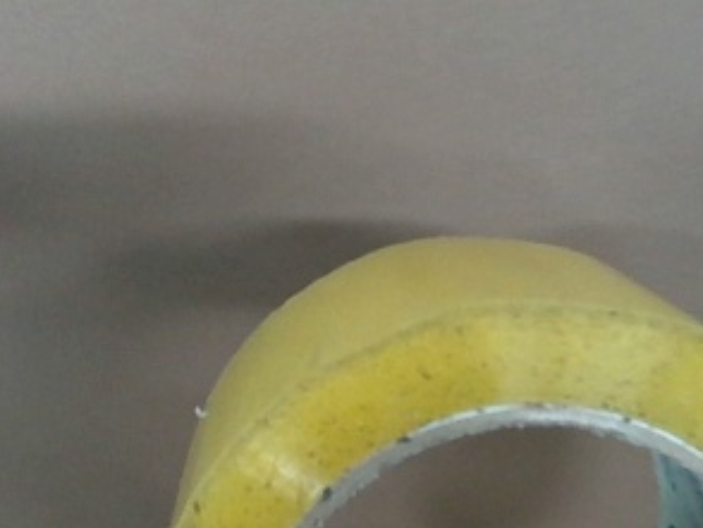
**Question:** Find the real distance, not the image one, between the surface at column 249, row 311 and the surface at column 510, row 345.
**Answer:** 12.8 cm

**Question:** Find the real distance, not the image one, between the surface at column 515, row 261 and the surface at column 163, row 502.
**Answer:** 14.6 cm

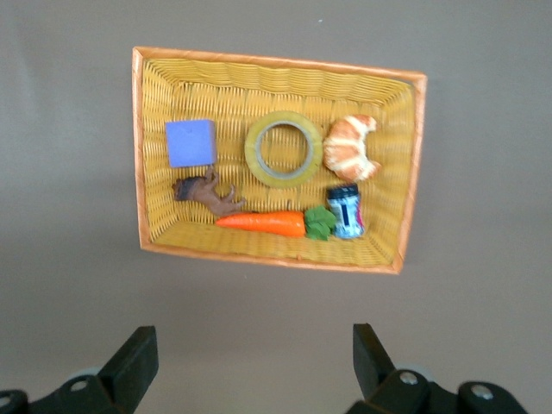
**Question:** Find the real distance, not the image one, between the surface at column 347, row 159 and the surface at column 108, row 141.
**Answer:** 37.3 cm

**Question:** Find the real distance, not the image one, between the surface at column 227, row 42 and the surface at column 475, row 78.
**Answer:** 37.4 cm

